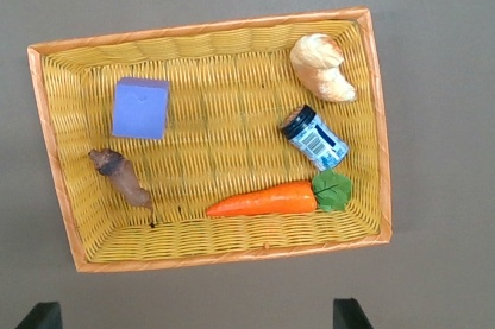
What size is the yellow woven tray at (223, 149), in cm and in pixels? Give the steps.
Actual span ~ 39.4 cm
Edges: (51, 162), (385, 123)
Span in the image = sqrt((385 - 51)**2 + (162 - 123)**2) = 336 px
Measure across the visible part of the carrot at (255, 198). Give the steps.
Actual span ~ 12.1 cm
Edges: (221, 200), (315, 196)
Span in the image = sqrt((315 - 221)**2 + (200 - 196)**2) = 94 px
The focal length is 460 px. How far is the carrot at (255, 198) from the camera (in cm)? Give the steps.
Depth = focal length * actual span / span in the image = 460 * 12.1 / 94 = 59.2 cm
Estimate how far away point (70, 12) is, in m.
0.583
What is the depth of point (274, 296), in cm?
64.1
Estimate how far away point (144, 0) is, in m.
0.579
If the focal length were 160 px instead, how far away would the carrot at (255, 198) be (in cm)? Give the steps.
Depth = focal length * actual span / span in the image = 160 * 12.1 / 94 = 20.6 cm
